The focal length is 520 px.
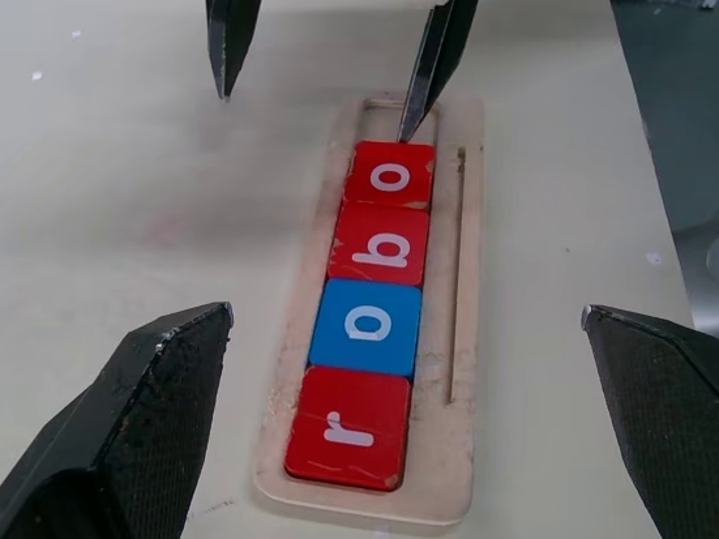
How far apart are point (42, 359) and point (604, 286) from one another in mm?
189

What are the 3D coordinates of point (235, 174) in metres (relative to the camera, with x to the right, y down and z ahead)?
(-0.051, -0.039, 0.211)

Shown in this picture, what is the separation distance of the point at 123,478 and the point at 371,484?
0.276 feet

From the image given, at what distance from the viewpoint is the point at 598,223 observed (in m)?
0.188

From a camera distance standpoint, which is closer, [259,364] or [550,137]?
[259,364]

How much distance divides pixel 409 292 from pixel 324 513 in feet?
0.226

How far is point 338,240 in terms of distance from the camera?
0.176 meters

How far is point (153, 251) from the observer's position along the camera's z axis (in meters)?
0.191

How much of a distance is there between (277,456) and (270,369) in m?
0.030

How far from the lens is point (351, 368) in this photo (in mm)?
149

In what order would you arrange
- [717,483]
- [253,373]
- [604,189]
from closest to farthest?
[717,483] < [253,373] < [604,189]

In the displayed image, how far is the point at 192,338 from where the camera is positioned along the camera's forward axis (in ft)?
0.271

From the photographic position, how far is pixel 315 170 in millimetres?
210

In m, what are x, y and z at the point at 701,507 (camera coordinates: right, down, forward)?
(0.046, 0.032, 0.067)

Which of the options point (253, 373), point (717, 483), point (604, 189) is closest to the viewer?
point (717, 483)

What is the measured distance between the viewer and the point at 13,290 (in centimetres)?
18.2

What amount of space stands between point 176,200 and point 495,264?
0.125 metres

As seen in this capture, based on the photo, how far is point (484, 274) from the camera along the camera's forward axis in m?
0.177

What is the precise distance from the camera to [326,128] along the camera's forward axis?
8.75 inches

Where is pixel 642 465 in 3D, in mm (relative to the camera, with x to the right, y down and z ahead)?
(46, 32, 81)

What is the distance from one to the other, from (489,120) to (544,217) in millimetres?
55

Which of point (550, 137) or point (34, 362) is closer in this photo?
point (34, 362)

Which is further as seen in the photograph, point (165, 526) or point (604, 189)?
point (604, 189)
